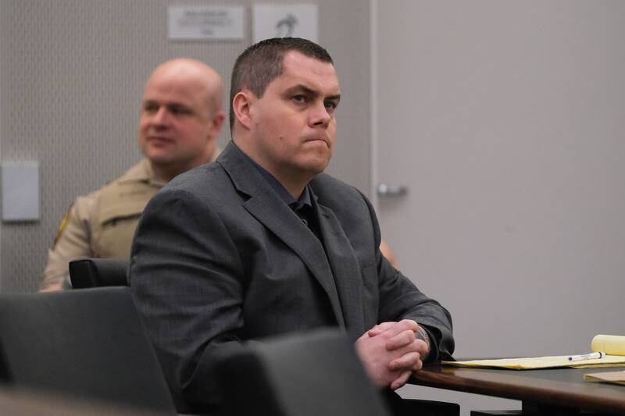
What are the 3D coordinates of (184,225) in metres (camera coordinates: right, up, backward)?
(-0.26, -0.04, -4.26)

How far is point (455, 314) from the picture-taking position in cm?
920

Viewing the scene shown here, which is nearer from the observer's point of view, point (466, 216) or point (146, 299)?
point (146, 299)

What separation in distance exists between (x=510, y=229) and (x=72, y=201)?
2.03m

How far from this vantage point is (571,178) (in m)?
9.36

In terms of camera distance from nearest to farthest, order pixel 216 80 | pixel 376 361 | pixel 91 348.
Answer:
1. pixel 91 348
2. pixel 376 361
3. pixel 216 80

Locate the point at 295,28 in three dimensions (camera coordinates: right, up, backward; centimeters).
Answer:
(-7, 75, -872)

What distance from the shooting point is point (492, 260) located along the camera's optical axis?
30.3 feet

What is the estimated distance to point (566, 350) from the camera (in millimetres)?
9289

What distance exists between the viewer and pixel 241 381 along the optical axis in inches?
69.4

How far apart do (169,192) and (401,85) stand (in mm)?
4964

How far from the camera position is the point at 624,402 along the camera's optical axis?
2896 millimetres

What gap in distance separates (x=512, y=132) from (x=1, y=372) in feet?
22.6

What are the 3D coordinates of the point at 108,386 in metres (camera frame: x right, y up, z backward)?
(-0.27, -0.23, -2.75)

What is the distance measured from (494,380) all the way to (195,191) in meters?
1.10

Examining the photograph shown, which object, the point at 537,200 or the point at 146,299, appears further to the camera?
the point at 537,200

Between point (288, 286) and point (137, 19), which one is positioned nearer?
point (288, 286)

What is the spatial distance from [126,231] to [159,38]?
54.1 inches

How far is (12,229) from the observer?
824cm

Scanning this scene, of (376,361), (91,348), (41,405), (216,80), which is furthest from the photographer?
(216,80)

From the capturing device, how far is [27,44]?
8.34 metres

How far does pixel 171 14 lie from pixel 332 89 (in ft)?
12.1

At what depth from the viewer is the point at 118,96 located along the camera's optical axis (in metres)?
8.50
